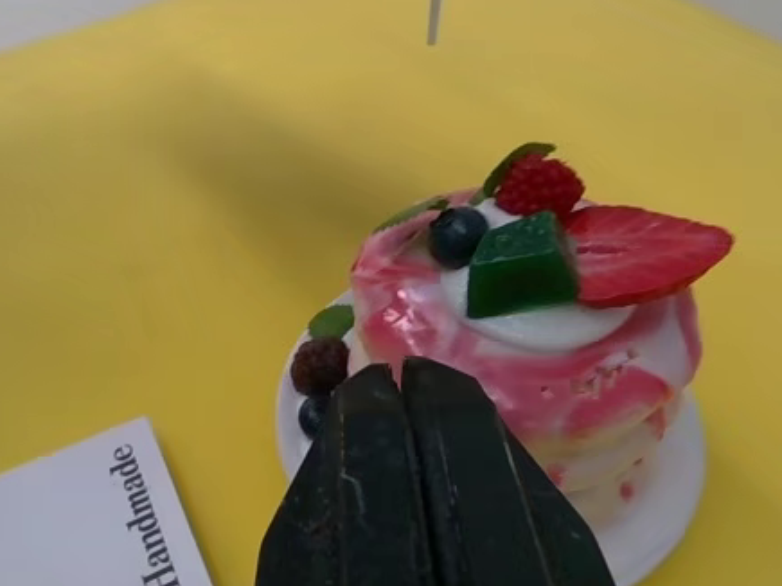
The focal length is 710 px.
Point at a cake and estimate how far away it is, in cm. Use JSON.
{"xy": [549, 293], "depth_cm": 14.9}
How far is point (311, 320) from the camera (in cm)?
23.2
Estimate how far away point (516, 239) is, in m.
0.151
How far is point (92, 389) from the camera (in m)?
0.235
